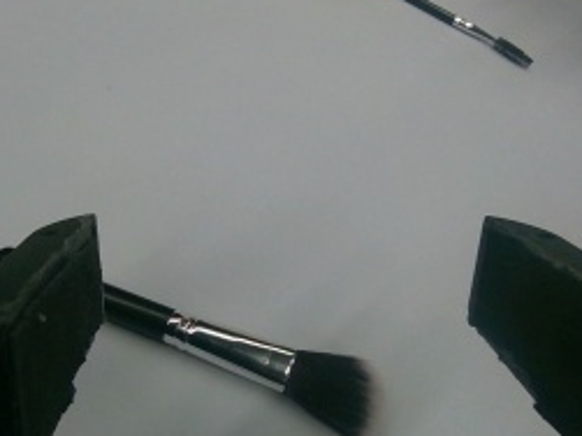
Prompt: i need the depth for pixel [527, 59]
(in meters) Reply in plain English.
Response: Looks like 0.325 meters.

Prompt: i need the depth for pixel [362, 35]
(in meters) Reply in plain English.
Response: Looks like 0.323 meters.

Prompt: i need the depth for pixel [226, 61]
(in meters) Reply in plain English.
Response: Looks like 0.290 meters.

Prompt: i need the depth for pixel [399, 131]
(in meters) Reply in plain English.
Response: Looks like 0.273 meters.

Prompt: i need the depth for pixel [416, 54]
(in meters) Reply in plain English.
Response: Looks like 0.319 meters.

Prompt: i need the depth for pixel [163, 235]
(in meters) Reply in plain English.
Response: Looks like 0.212 meters.

Prompt: Could you estimate how far pixel [492, 193] is from the camera (meters)? Reply in plain English.
Response: It's roughly 0.255 meters from the lens.

